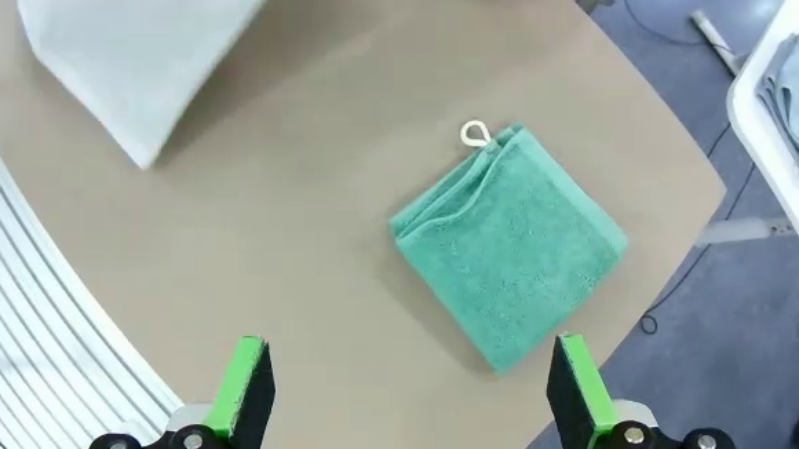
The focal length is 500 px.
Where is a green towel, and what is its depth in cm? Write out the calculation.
Position in the image: (507, 240)
Endpoints: (454, 169), (569, 315)
Apparent span = √((569 − 454)² + (315 − 169)²) = 186 px
Actual span ≈ 17.6 cm
Distance from the camera = focal length × actual span / apparent span = 500 × 17.6 / 186 = 47.3 cm
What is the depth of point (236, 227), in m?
0.452
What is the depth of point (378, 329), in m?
0.458
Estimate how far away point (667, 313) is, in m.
1.406
